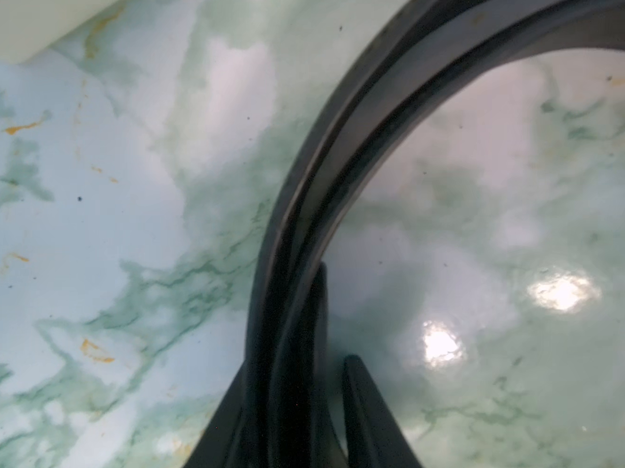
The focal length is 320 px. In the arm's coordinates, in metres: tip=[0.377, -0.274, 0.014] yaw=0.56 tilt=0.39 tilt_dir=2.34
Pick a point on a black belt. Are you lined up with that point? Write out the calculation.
Black belt: at (267, 449)
Where the gripper would land: (294, 368)
Offset right in the picture ~ -0.005 m
Offset up in the picture ~ -0.005 m
Picture right, in the arm's axes = (cos(yaw), sin(yaw)) = (cos(0.56), sin(0.56)) = (0.847, 0.531)
Picture up, in the arm's axes = (-sin(yaw), cos(yaw)) = (-0.531, 0.847)
Move = offset right * picture right + offset up * picture up = -0.005 * (0.847, 0.531) + (-0.005) * (-0.531, 0.847) = (-0.002, -0.007) m
Target = tip + move = (0.377, -0.274) + (-0.002, -0.007) = (0.375, -0.281) m
Length of the move = sqrt((-0.002)**2 + (-0.007)**2) = 0.007 m
Lined up (within 0.02 m)? 0.007 < 0.02, so yes
